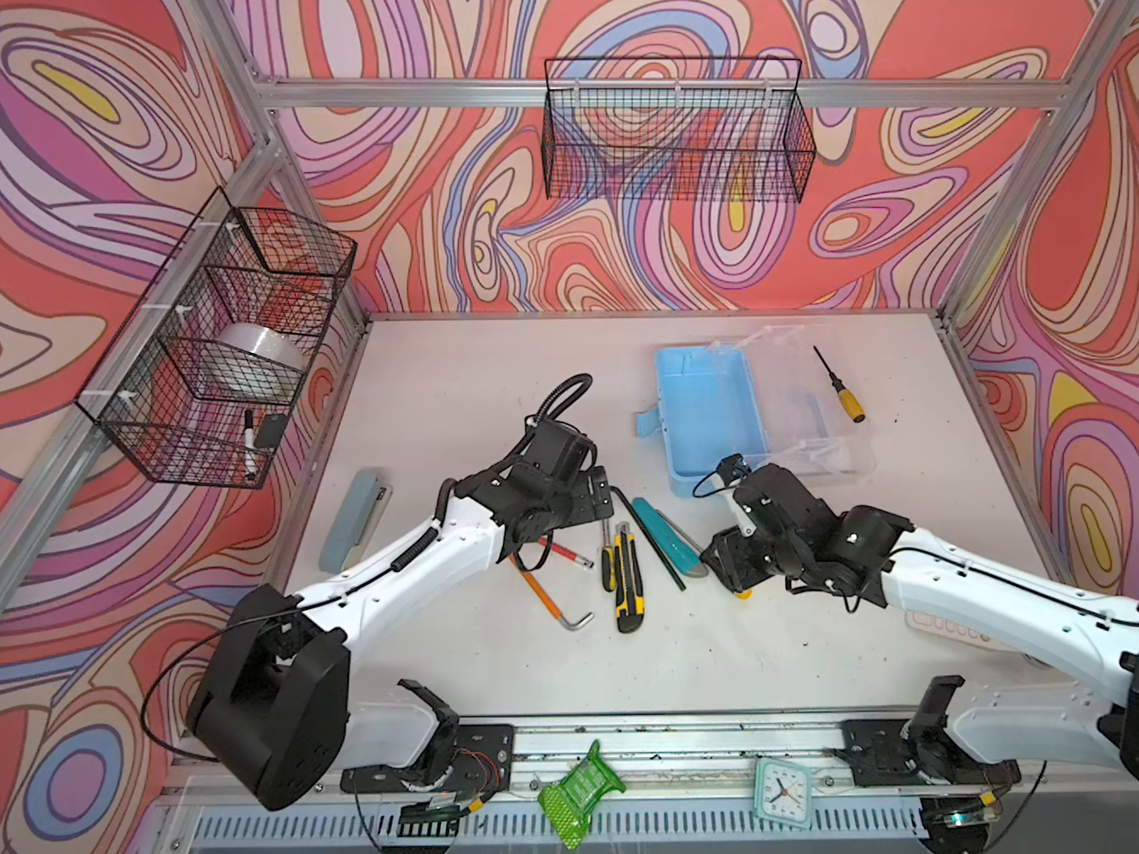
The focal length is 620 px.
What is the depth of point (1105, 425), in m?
0.869
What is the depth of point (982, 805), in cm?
72.1
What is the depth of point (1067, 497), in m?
0.956
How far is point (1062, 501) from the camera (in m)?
0.970
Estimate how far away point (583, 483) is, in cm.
77.4
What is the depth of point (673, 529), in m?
0.942
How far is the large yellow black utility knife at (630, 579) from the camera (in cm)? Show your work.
Edge pixels: (630, 525), (630, 633)
Real size: about 15.2 cm
Size in the image = 633 - 525 = 108 px
Distance from the camera = focal length * real size / size in the image = 620 * 15.2 / 108 = 87.3 cm
